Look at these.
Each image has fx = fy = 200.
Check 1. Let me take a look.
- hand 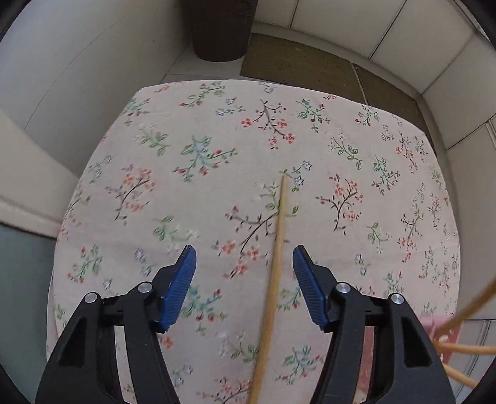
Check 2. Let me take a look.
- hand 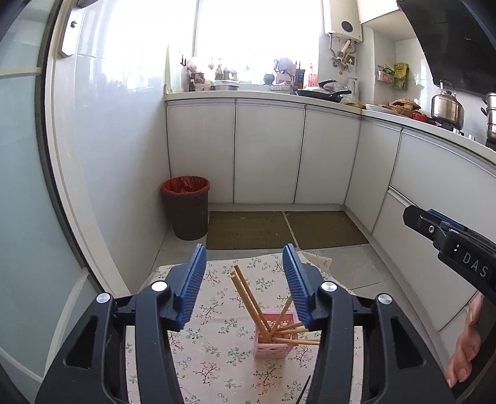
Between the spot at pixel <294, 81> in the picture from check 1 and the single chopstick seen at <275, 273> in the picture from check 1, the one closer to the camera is the single chopstick seen at <275, 273> in the picture from check 1.
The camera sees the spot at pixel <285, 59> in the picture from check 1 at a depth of 61 centimeters.
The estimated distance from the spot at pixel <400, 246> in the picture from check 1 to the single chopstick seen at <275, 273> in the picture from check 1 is 16 centimeters.
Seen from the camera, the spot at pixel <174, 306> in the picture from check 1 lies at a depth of 7 centimeters.
